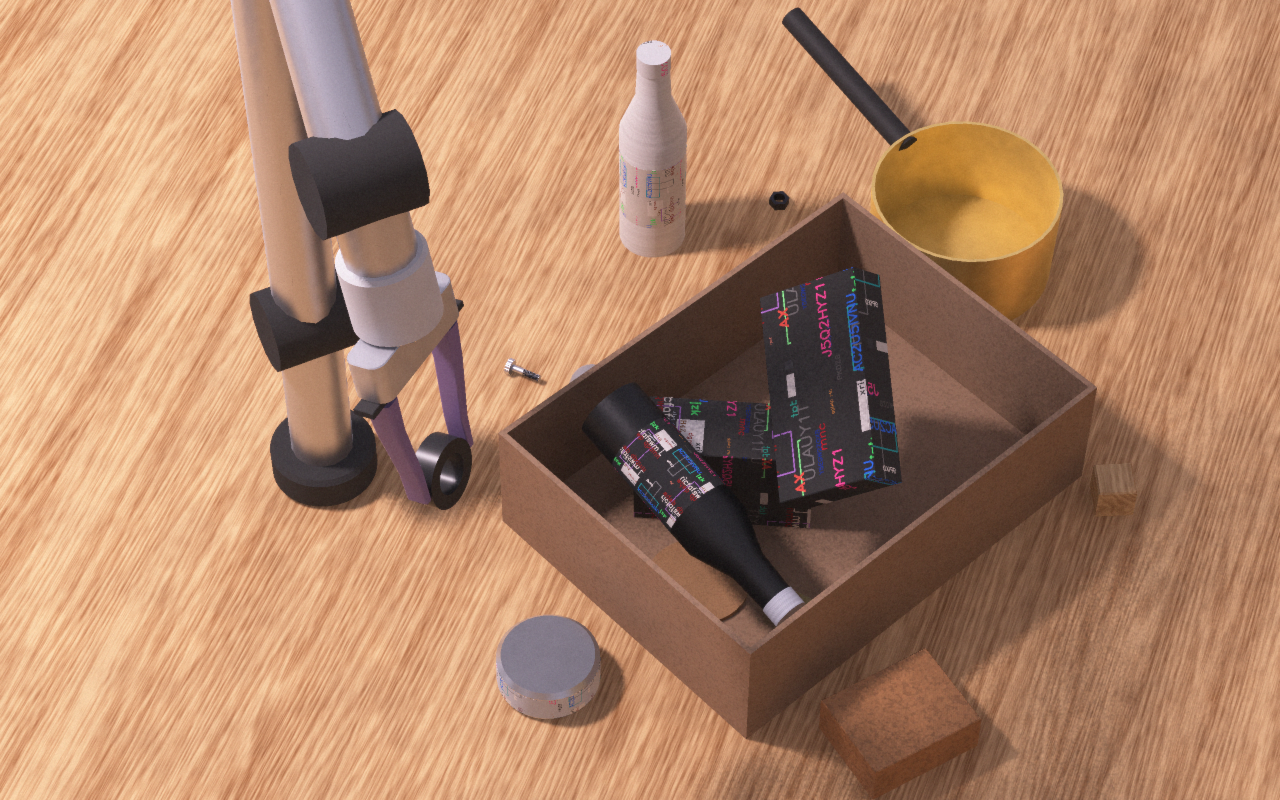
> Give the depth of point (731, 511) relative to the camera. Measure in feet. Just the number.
8.6
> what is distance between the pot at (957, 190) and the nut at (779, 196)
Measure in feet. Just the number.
0.5
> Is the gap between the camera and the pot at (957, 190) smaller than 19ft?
Yes.
